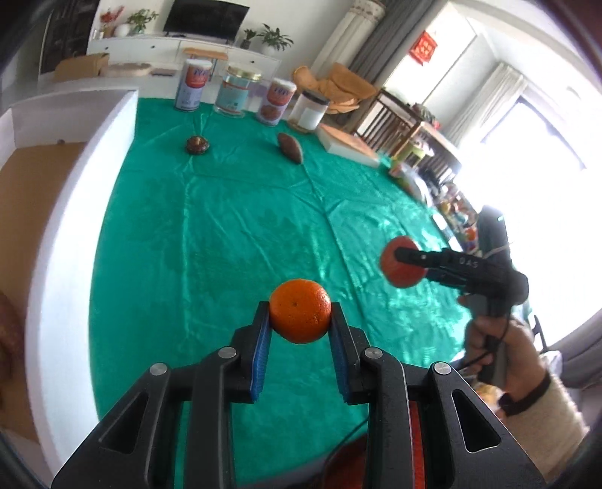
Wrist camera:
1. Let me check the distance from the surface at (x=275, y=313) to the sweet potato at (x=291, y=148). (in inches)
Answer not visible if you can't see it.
It's about 16.9 in.
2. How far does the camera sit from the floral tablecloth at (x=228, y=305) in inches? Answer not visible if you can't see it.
not visible
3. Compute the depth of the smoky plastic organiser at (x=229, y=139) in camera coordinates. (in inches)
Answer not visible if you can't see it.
not visible
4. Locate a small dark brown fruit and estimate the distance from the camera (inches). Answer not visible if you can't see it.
(x=196, y=145), 13.6 in
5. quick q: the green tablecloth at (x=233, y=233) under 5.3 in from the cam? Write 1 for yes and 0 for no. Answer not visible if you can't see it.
0
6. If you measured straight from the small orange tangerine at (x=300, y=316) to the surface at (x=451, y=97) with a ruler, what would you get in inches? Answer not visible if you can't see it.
~147.2 in
